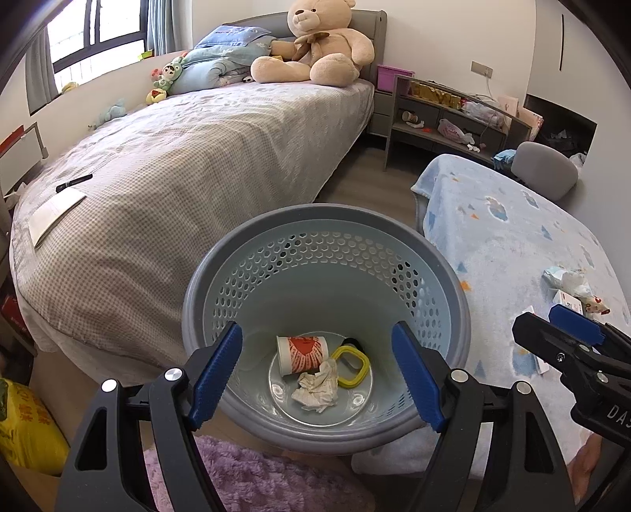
Check which of point <195, 149> and point <469, 130> is farther from the camera.
A) point <469, 130>
B) point <195, 149>
Answer: A
Let me know the depth of point <360, 434>.
A) 2.7 in
B) 5.0 in
C) 1.5 in
Answer: B
What is the true 3D distance from point <132, 328> to point <282, 311>?
A) 9.7 in
B) 16.8 in
Answer: A
Distance of point <132, 328> from the lens?
A) 11.3 in
B) 5.7 in
C) 2.9 in
D) 22.4 in
Answer: A
